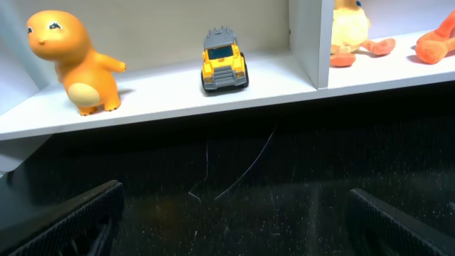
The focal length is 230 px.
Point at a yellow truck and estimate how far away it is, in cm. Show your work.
Pixel: (224, 60)
Edge pixels: (203, 61), (243, 55)
Span in the image = sqrt((243 - 203)^2 + (61 - 55)^2) = 40 px
Physical span ≈ 5.5 cm
Depth = focal length * physical span / span in the image = 230 * 5.5 / 40 = 31.6 cm
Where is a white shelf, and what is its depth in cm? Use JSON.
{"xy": [163, 99], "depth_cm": 33.7}
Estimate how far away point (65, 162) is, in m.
0.41
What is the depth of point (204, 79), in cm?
30.2
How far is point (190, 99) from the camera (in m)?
0.32
